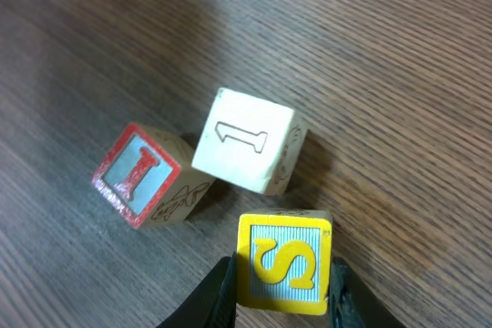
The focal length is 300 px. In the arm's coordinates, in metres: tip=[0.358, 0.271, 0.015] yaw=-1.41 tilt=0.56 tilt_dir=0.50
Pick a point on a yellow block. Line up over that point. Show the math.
Yellow block: at (283, 246)
Where the gripper would land: (283, 271)
Error right in the picture ≈ 0.001 m
Error up in the picture ≈ 0.009 m
Picture right, in the arm's axes = (cos(yaw), sin(yaw)) = (cos(-1.41), sin(-1.41)) = (0.160, -0.987)
Picture up, in the arm's axes = (-sin(yaw), cos(yaw)) = (0.987, 0.160)
Move = error right × picture right + error up × picture up = 0.001 × (0.160, -0.987) + 0.009 × (0.987, 0.160) = (0.009, 0.000) m
New position = tip + move = (0.358, 0.271) + (0.009, 0.000) = (0.367, 0.271) m
Length of the move = √(0.009² + 0.000²) = 0.009 m
Lined up already (within 0.02 m)? 0.009 < 0.02, so yes
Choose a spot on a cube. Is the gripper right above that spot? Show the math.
Cube: at (146, 179)
Where the gripper would land: (283, 271)
Error right in the picture ≈ -0.051 m
Error up in the picture ≈ 0.031 m
Picture right, in the arm's axes = (cos(yaw), sin(yaw)) = (cos(-1.41), sin(-1.41)) = (0.160, -0.987)
Picture up, in the arm's axes = (-sin(yaw), cos(yaw)) = (0.987, 0.160)
Move = error right × picture right + error up × picture up = -0.051 × (0.160, -0.987) + 0.031 × (0.987, 0.160) = (0.022, 0.055) m
New position = tip + move = (0.358, 0.271) + (0.022, 0.055) = (0.380, 0.326) m
Length of the move = √(0.022² + 0.055²) = 0.059 m
Lined up (within 0.02 m)? 0.059 ≥ 0.02, so no
